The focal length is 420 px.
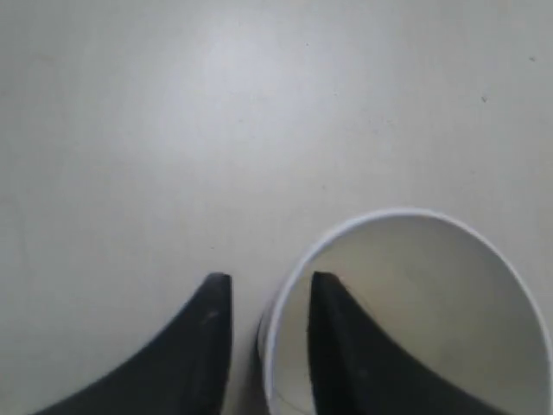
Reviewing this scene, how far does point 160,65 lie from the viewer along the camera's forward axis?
217 mm

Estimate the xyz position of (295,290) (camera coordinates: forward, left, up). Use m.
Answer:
(0.188, -0.009, -0.045)

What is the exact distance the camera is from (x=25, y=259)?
0.168 metres

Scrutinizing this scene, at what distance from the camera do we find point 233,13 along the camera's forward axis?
24.2 centimetres

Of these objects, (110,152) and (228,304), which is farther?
(110,152)

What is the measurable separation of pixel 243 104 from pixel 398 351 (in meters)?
0.165

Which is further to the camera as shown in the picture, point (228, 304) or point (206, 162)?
point (206, 162)

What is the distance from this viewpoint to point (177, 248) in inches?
7.28

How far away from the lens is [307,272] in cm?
19.1

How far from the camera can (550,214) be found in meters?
0.250

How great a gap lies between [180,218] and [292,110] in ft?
0.279

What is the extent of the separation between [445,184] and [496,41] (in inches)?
5.01

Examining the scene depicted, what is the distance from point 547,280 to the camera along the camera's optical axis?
0.232 metres

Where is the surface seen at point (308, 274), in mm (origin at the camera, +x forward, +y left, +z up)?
(191, -15, -38)

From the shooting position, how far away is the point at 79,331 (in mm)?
164

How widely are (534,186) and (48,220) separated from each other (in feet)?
0.848

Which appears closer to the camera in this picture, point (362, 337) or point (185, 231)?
point (362, 337)
